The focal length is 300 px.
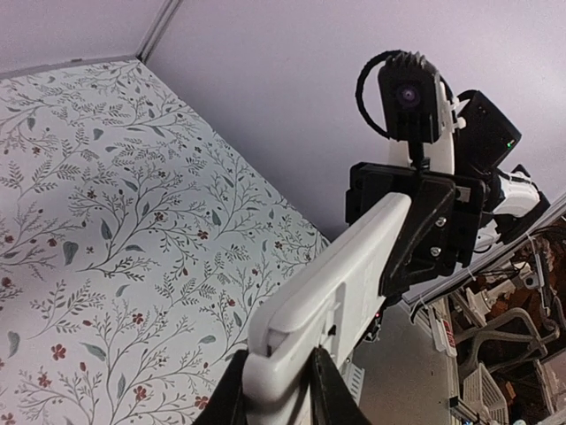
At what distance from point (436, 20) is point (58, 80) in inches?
29.65

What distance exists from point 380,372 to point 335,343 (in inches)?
20.89

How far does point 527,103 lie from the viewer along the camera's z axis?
1.556 feet

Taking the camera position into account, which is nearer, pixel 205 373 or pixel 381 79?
pixel 381 79

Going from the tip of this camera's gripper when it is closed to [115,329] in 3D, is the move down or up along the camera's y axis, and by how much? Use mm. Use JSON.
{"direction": "down", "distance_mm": 83}

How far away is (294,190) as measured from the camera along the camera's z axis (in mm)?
734

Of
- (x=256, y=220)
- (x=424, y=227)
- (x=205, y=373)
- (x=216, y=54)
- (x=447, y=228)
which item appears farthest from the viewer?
(x=216, y=54)

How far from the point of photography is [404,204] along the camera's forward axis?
153 millimetres

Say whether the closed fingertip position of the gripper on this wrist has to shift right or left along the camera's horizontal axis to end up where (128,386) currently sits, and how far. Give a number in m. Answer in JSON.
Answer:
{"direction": "left", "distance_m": 0.160}

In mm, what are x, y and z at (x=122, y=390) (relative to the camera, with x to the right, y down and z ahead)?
(-164, 190, 244)

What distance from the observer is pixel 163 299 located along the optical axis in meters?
0.348

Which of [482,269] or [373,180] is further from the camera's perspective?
[482,269]

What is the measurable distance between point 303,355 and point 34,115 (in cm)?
51.6

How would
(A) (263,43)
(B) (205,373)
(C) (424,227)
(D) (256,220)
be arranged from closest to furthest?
(C) (424,227) < (B) (205,373) < (D) (256,220) < (A) (263,43)

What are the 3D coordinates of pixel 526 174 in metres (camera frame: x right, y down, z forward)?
(0.410, -0.055, 0.385)

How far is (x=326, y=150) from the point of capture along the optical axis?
0.671m

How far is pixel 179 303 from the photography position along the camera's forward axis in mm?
361

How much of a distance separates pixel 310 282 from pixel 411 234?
83mm

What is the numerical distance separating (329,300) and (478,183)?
0.493 feet

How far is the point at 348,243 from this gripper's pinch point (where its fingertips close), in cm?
5.0

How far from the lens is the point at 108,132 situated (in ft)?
1.467

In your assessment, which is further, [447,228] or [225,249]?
[225,249]

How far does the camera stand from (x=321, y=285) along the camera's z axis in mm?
88

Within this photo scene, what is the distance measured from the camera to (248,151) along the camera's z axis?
731 millimetres

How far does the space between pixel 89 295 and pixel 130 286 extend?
2.14 inches

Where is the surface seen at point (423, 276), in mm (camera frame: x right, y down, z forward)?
(88, 42, 168)

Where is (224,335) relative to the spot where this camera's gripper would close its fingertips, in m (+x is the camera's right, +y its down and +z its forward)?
(-0.075, 0.117, 0.280)
